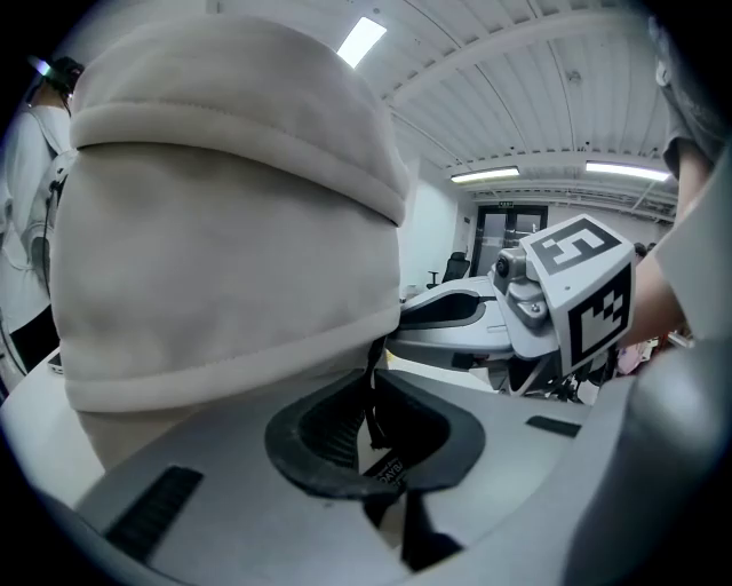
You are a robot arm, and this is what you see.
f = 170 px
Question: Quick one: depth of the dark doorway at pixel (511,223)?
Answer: 3662 mm

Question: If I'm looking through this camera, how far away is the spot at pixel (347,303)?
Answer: 115 mm

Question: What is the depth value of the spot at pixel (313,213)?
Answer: 95 mm

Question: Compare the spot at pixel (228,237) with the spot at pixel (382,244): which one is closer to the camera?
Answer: The spot at pixel (228,237)

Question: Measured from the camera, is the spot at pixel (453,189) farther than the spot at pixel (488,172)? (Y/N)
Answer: Y

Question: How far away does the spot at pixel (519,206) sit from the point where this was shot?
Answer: 3383 mm

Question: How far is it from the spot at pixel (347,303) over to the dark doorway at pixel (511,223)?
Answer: 5528 mm

